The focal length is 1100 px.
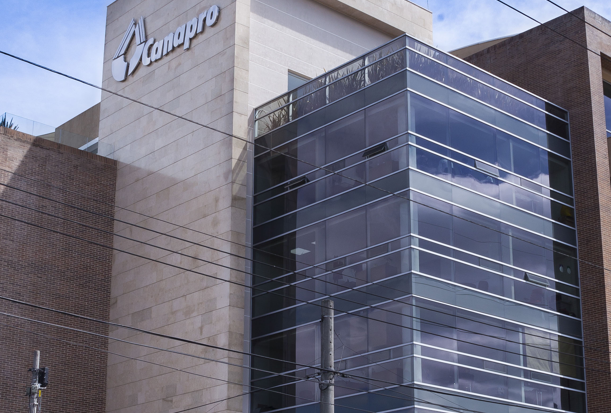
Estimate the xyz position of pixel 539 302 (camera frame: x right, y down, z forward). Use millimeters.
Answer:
(7178, 2937, 33302)

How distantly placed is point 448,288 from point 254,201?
7.91 m

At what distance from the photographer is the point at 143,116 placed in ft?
132

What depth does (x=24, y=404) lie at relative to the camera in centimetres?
3647

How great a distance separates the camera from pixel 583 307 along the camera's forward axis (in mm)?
34299

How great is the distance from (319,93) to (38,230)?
450 inches

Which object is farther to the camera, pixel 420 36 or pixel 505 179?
pixel 420 36

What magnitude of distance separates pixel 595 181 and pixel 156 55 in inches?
635

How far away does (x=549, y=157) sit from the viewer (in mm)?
35429

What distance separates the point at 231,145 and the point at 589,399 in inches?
545

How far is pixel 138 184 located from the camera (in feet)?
129

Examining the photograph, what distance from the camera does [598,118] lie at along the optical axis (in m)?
35.6

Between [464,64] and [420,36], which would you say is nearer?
[464,64]

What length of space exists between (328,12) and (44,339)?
1518 centimetres

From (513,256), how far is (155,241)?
1251 cm

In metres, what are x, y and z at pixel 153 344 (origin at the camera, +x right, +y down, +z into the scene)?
(-5.10, 4.64, 36.79)

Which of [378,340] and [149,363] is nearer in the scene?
[378,340]

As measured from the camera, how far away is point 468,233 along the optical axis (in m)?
31.6

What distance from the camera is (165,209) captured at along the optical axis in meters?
37.7

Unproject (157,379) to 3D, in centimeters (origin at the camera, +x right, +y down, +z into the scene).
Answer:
(-486, 569, 3591)

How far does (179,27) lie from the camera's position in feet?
128
